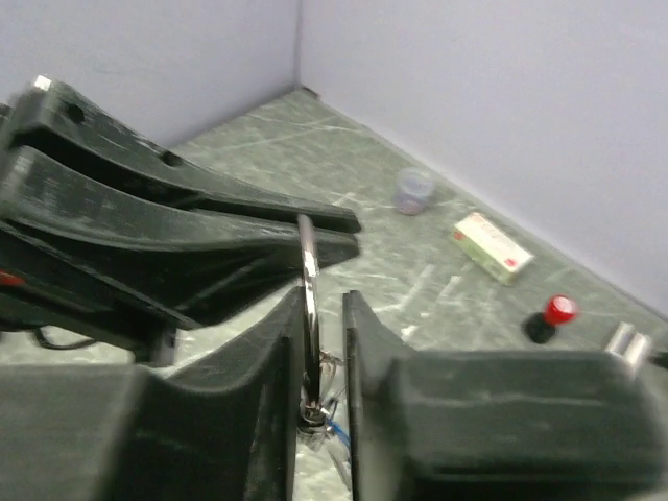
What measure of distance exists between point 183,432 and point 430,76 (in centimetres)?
72.1

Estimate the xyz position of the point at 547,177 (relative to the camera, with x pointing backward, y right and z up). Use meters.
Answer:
(-0.640, 0.322, 0.109)

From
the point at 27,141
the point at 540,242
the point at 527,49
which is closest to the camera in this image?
the point at 27,141

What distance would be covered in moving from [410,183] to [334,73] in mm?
312

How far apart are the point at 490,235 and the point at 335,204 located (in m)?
0.247

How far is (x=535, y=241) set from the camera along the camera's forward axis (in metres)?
0.685

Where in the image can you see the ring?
(308, 283)

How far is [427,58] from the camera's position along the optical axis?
0.663m

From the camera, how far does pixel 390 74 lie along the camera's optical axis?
0.727 metres

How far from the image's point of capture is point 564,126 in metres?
0.580

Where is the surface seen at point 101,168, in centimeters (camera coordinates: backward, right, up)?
(-13.5, -7.9, 2.6)

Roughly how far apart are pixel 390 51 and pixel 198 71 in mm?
329

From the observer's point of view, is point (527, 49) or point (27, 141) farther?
point (527, 49)

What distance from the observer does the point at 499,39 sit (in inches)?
22.55

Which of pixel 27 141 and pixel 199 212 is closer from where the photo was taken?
pixel 27 141

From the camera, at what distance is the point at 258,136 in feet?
2.488

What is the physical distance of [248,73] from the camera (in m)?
0.780

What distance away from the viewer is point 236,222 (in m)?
0.156
